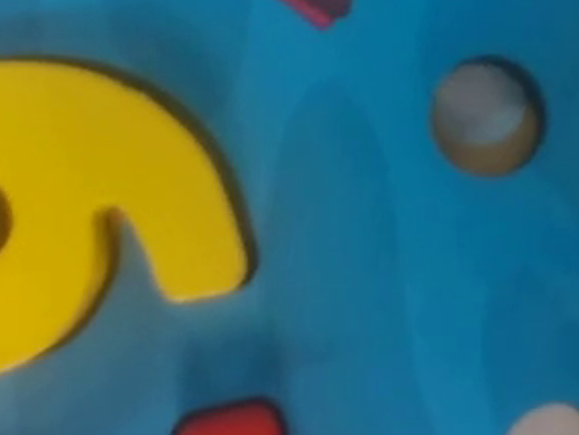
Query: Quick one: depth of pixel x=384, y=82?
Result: It's roughly 12.8 cm from the lens.
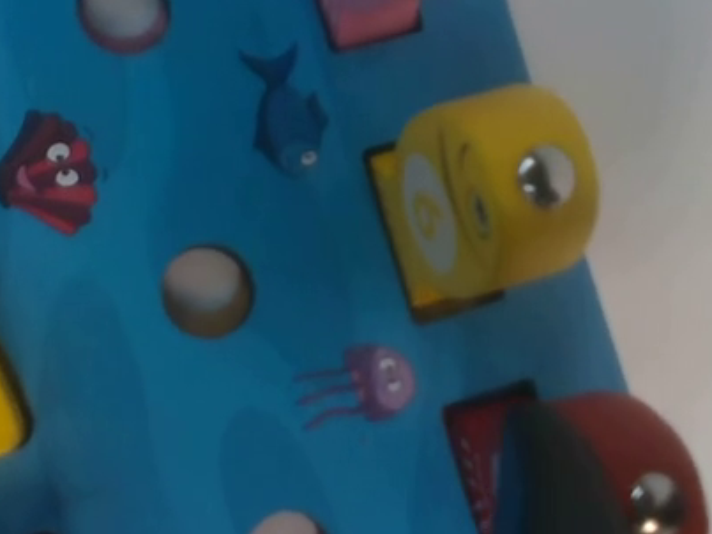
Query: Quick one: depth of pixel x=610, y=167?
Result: It's roughly 17.0 cm from the lens.
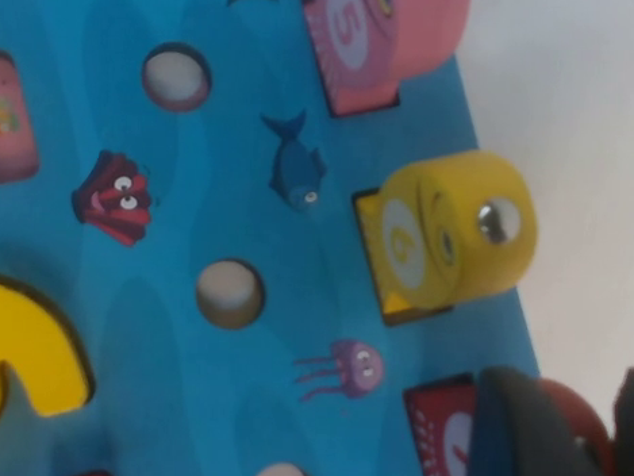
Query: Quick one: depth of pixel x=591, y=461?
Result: It's roughly 8.9 cm from the lens.
